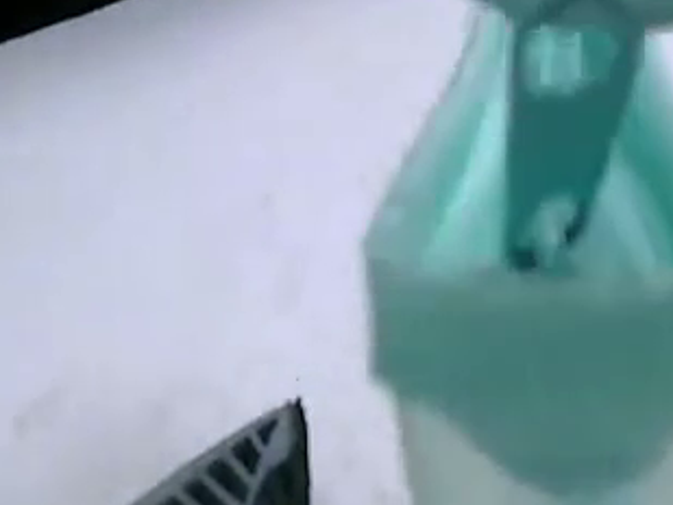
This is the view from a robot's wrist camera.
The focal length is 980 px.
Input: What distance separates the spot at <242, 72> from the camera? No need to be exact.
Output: Approximately 46 centimeters.
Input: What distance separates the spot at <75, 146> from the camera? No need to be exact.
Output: Approximately 45 centimeters.
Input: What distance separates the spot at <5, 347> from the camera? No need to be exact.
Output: Approximately 38 centimeters.
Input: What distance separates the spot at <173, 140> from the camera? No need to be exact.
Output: Approximately 44 centimeters.
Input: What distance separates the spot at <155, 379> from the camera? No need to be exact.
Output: Approximately 36 centimeters.
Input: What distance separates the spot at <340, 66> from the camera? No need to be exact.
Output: Approximately 45 centimeters.
